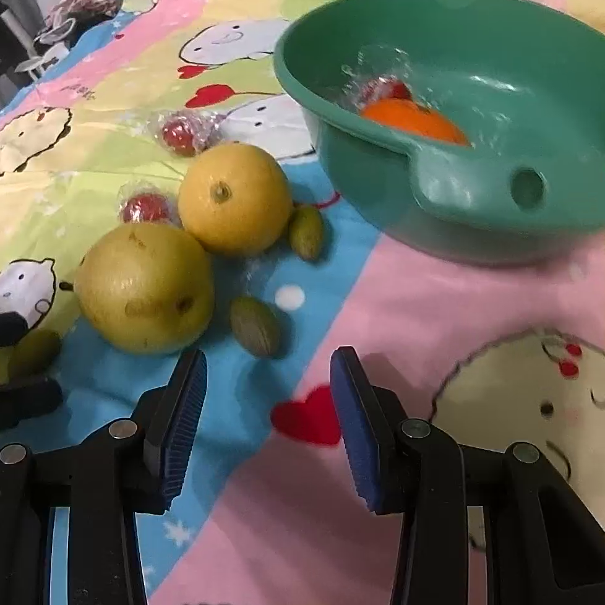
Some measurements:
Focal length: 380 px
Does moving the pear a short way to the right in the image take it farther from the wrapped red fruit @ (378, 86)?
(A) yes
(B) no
B
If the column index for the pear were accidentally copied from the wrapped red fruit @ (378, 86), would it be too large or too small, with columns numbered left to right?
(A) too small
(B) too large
B
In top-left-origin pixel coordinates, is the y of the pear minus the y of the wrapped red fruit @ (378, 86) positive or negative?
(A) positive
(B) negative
A
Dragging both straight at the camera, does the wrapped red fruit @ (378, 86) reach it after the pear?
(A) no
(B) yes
B
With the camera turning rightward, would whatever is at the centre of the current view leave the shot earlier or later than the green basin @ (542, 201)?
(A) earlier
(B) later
A
